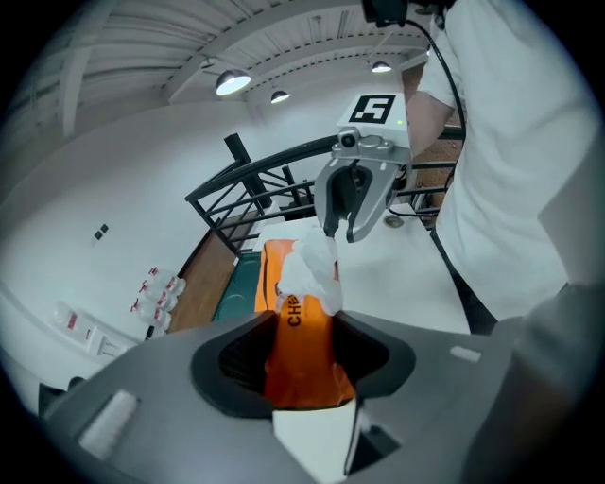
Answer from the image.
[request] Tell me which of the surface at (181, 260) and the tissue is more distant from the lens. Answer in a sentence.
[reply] The more distant is the surface at (181, 260).
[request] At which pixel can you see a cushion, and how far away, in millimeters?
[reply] The camera can't see the cushion from here.
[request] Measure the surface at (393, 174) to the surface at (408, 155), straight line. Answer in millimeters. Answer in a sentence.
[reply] I get 33 mm.
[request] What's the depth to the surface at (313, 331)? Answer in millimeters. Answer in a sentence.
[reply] The camera is 82 mm from the surface at (313, 331).
